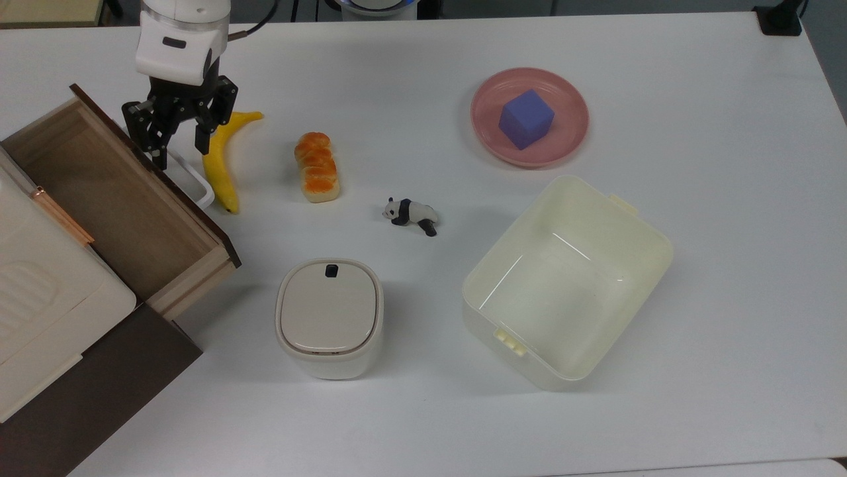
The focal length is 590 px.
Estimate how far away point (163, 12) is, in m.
0.584
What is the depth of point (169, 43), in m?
0.583
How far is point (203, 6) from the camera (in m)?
0.584
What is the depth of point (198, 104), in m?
0.704
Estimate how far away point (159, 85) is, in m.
0.654
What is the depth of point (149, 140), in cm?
69.4
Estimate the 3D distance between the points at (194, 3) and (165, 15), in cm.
3.3
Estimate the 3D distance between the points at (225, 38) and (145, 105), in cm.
12.4
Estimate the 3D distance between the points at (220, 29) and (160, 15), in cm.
5.7
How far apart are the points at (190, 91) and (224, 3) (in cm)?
10.8
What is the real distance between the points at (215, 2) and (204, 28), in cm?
2.8
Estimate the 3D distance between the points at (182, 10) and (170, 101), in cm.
13.0
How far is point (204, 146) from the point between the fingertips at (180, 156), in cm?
3.2
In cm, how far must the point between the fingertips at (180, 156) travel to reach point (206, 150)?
3.2
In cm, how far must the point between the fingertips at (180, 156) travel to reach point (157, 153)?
4.8
